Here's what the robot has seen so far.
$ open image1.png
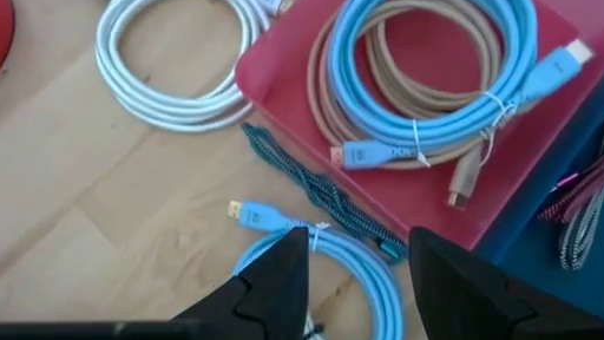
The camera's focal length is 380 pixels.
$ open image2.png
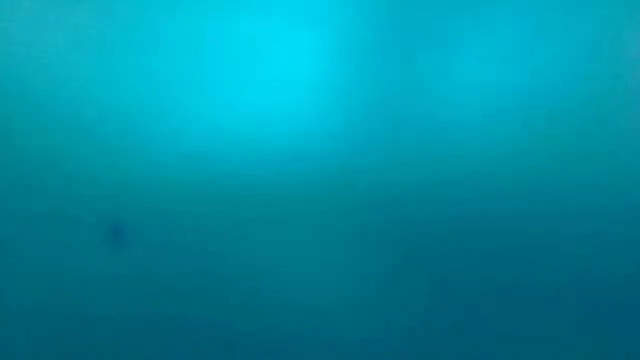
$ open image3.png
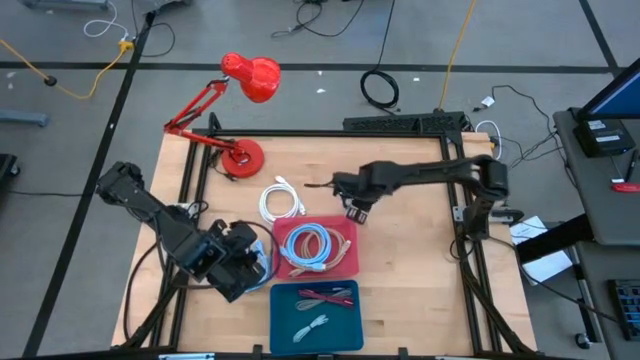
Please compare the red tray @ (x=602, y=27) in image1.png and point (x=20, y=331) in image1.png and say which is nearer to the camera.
That's point (x=20, y=331) in image1.png.
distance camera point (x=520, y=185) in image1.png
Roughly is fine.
25 centimeters or so.
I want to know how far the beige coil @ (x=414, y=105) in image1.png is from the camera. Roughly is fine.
30 centimeters from the camera.
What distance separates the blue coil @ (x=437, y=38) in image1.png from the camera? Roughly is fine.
Maybe 32 centimeters.
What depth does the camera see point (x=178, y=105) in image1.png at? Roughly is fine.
The camera is 30 centimeters from point (x=178, y=105) in image1.png.
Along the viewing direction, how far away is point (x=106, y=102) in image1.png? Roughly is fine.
Its depth is about 32 centimeters.
